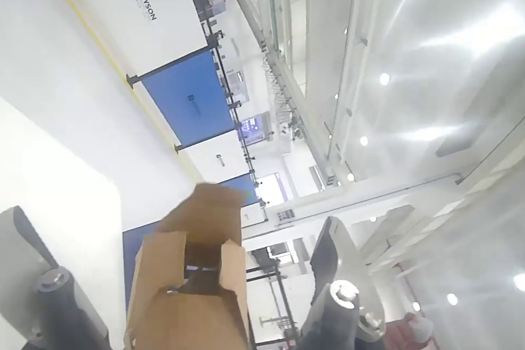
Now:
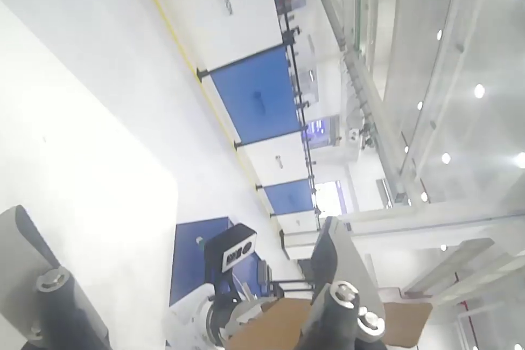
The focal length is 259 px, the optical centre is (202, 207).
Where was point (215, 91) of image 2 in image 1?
[148, 97]
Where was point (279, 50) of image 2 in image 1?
[206, 54]
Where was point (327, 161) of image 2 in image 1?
[264, 155]
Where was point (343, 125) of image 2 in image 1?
[273, 120]
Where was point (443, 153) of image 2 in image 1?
[361, 136]
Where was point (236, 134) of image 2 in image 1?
[175, 138]
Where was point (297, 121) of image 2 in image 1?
[231, 120]
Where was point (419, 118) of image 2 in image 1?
[337, 108]
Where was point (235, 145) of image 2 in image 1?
[176, 148]
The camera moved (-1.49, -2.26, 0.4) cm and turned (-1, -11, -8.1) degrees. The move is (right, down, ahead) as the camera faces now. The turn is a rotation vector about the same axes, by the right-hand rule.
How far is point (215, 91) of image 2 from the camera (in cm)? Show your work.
Match in image 1: (148, 97)
Lens distortion: small
Without the rotation = (148, 97) rotated by (1, 11, 8.1) degrees = (214, 90)
Shift in x = 214 − 215 = -1 px, too small to triangulate
Estimated depth ≈ 346.8 cm
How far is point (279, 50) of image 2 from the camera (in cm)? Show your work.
Match in image 1: (206, 54)
Lens distortion: small
Without the rotation = (206, 54) rotated by (1, 11, 8.1) degrees = (280, 49)
Shift in x = 280 − 279 = 1 px, too small to triangulate
Estimated depth ≈ 294.6 cm
